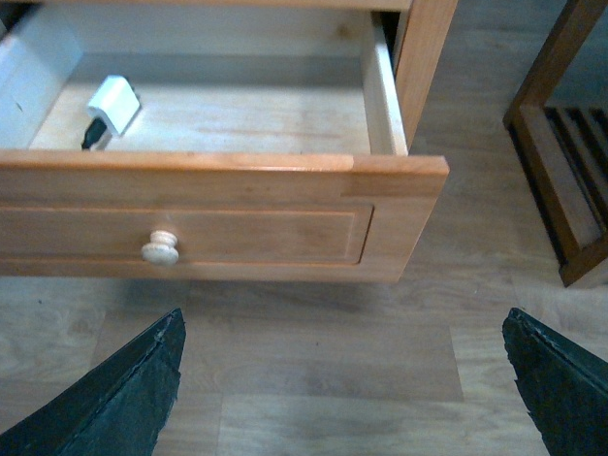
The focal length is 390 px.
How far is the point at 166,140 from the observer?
0.382 m

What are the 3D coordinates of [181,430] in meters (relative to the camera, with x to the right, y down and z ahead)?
(-0.160, 0.265, 0.500)

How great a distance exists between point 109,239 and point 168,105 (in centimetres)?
19.1

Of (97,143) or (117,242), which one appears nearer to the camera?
(117,242)

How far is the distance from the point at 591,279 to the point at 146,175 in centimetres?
65.2

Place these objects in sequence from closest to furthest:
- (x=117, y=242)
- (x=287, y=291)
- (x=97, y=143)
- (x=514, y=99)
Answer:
(x=117, y=242)
(x=97, y=143)
(x=287, y=291)
(x=514, y=99)

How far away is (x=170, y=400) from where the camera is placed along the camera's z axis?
3.59 inches

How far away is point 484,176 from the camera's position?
29.47 inches

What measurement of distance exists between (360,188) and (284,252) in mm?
89

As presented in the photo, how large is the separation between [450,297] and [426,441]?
0.704 feet

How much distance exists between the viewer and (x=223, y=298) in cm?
60.3

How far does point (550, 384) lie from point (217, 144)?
0.348m

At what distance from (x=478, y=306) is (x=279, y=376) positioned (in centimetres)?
32.4

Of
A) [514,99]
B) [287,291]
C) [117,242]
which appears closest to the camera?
[117,242]

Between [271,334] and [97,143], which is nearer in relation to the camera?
[97,143]

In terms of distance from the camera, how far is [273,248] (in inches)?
11.37

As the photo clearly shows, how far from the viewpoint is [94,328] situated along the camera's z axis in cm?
57.6

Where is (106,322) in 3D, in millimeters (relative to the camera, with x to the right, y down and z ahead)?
(-300, 143, 581)

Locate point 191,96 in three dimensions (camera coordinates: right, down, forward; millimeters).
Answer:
(-122, -142, 418)

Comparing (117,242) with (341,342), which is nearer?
(117,242)

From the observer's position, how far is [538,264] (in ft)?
2.097

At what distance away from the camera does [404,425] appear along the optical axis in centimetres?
50.4

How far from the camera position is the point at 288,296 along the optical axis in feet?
1.988
